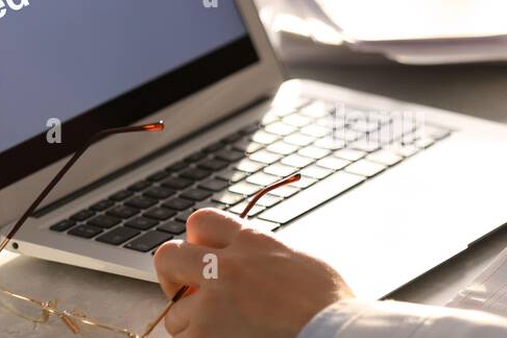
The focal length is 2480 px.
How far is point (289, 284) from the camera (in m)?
1.098
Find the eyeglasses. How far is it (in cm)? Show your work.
Pixel: (78, 317)
Endpoints: (27, 319), (295, 173)
Span in pixels = sqrt((295 - 27)^2 + (319 - 173)^2) = 305 px
Real span: about 14.1 cm
Depth = focal length * real span / span in pixels = 2480 * 14.1 / 305 = 114.6 cm
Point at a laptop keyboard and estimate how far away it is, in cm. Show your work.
Pixel: (249, 169)
Endpoints: (56, 232), (444, 128)
Span in pixels = sqrt((444 - 56)^2 + (232 - 128)^2) = 402 px
Real span: about 20.8 cm
Depth = focal length * real span / span in pixels = 2480 * 20.8 / 402 = 128.3 cm
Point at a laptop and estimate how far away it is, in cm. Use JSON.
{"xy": [151, 41], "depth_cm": 132.5}
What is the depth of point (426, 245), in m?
1.198
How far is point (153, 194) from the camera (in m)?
1.257
